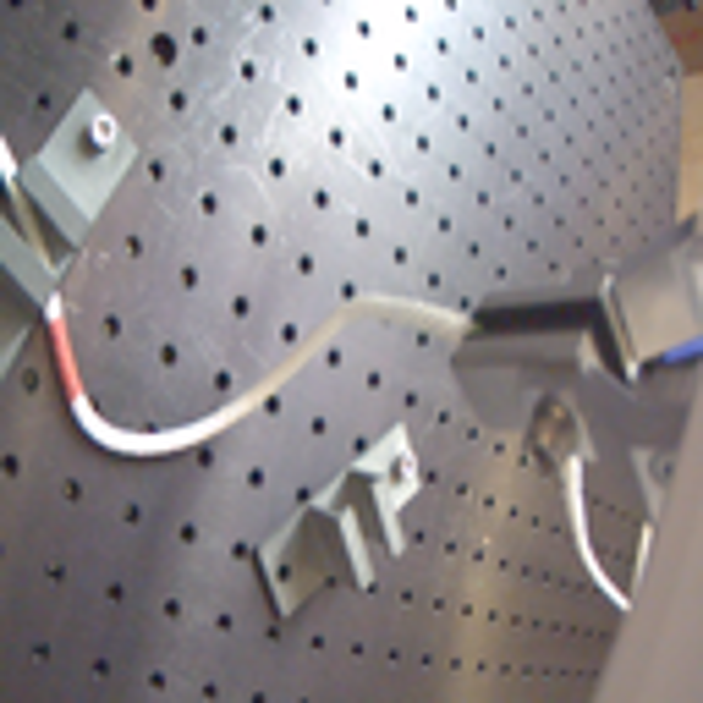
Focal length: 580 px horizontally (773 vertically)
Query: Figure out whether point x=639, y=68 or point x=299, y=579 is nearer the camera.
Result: point x=299, y=579
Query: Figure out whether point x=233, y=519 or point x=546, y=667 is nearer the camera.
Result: point x=233, y=519
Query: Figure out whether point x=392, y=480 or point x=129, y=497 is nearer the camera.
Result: point x=129, y=497
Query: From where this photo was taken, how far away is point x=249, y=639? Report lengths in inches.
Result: 9.5
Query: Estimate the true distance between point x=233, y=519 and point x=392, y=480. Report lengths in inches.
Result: 3.3
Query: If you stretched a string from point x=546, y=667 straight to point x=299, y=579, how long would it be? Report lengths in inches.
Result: 8.8
